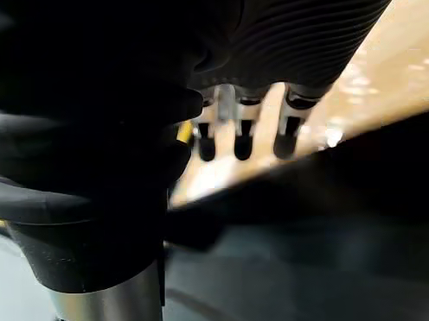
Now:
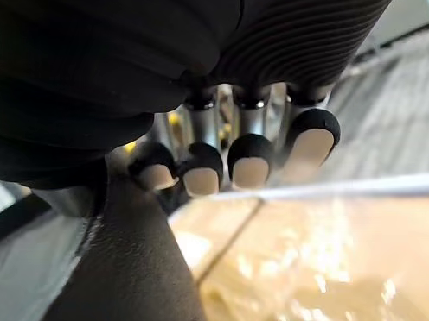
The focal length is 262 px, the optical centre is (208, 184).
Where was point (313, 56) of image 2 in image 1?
on the gripper
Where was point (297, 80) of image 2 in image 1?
on the gripper
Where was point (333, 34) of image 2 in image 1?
on the gripper
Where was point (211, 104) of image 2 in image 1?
on the gripper
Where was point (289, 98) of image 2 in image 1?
on the gripper
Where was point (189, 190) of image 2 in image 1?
moved
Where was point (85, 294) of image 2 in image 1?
on the gripper
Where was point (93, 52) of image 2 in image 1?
on the gripper
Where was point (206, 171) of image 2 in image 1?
moved
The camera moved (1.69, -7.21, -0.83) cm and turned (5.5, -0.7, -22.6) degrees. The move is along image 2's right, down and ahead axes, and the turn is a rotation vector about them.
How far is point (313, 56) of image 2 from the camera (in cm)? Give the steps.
Match in image 1: it moves with the camera, so can't triangulate
Estimated depth ~ 7.5 cm
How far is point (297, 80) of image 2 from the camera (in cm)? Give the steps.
Match in image 1: it moves with the camera, so can't triangulate
Estimated depth ~ 8.5 cm
